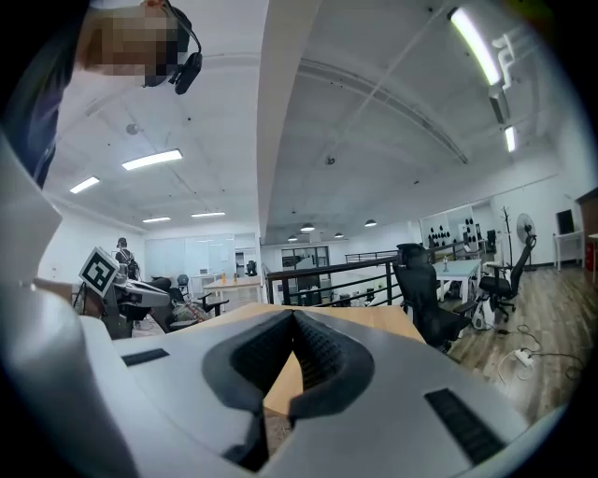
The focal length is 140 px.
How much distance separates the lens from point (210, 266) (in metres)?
4.744

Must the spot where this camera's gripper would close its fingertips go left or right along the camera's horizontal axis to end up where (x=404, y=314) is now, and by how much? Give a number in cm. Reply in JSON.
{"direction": "right", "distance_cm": 61.4}

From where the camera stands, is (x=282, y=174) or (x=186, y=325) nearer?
(x=186, y=325)

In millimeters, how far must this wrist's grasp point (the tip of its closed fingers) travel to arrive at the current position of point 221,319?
1034

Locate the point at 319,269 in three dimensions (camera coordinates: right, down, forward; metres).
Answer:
(0.232, 0.313, 1.453)

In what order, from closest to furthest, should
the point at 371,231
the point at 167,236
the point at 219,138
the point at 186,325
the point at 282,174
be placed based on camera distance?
the point at 186,325
the point at 219,138
the point at 282,174
the point at 167,236
the point at 371,231

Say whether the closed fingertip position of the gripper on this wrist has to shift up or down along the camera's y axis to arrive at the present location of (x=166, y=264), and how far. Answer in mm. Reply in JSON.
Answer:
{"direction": "down", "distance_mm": 892}

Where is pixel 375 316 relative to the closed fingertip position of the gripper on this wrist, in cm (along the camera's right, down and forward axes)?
(45.5, 39.2, 58.3)

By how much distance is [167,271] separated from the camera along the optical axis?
4102 mm

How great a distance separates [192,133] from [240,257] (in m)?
4.520

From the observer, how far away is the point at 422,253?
792 millimetres

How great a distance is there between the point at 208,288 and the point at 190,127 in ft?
9.826

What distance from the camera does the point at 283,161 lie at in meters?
3.302

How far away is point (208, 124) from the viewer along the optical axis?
6.265ft

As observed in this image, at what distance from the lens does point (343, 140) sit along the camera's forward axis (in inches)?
105.46

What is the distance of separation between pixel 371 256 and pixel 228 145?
6.722 m

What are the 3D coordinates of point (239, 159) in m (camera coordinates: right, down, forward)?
(-1.404, -1.977, 3.049)

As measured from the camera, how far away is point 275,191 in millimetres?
4728

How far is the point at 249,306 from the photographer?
1141 millimetres

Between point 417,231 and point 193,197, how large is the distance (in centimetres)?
930.3

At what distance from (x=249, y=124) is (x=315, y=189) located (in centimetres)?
308.1

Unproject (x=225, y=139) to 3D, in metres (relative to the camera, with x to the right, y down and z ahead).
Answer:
(-1.469, -2.067, 2.368)

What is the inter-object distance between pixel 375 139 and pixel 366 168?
1.159 m

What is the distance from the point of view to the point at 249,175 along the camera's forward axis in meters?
3.782

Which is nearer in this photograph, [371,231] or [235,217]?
[235,217]

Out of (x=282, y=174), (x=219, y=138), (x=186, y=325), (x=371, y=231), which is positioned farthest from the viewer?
(x=371, y=231)

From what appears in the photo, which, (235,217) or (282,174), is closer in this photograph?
(282,174)
